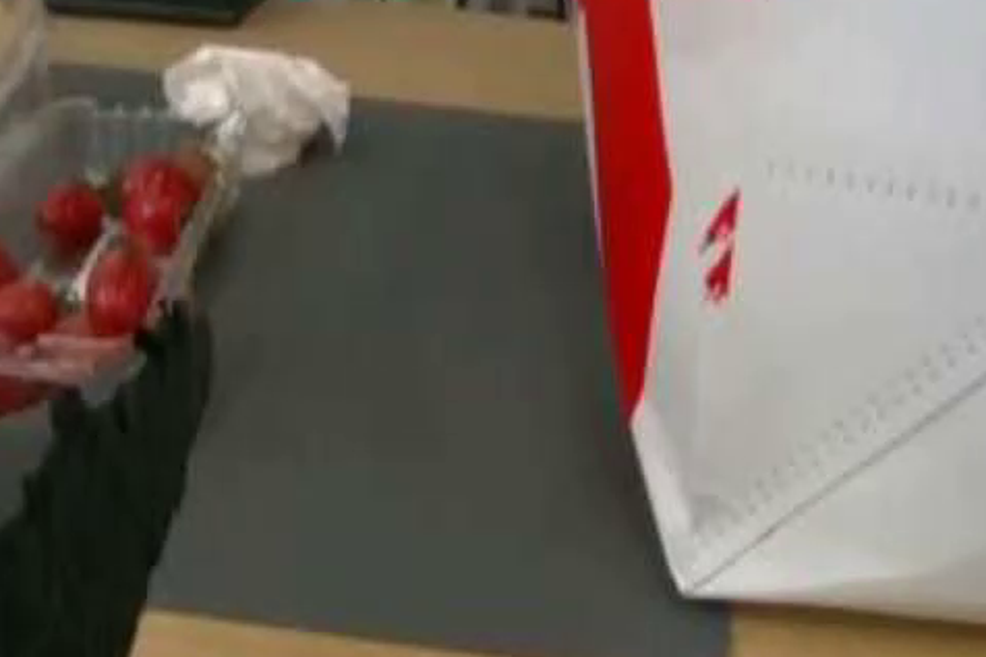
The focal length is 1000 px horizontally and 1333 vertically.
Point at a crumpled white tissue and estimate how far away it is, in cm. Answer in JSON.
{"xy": [257, 104], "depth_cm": 50.5}
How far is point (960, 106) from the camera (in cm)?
24.4
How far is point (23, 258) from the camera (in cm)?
40.9
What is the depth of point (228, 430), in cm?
33.9
